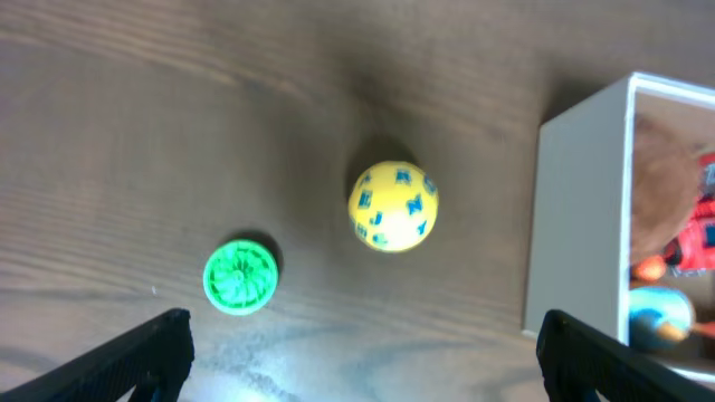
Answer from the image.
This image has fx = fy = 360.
Prompt: True or false: from the camera, it is false that the brown plush is left of the yellow ball?
Response: true

Prompt: Of the green toy or the yellow ball, which would a left-moving sweep hit last?
Response: the green toy

Prompt: Which way would a fan aimed from the brown plush at the green toy push the air, right or left as seen by the camera?
Response: left

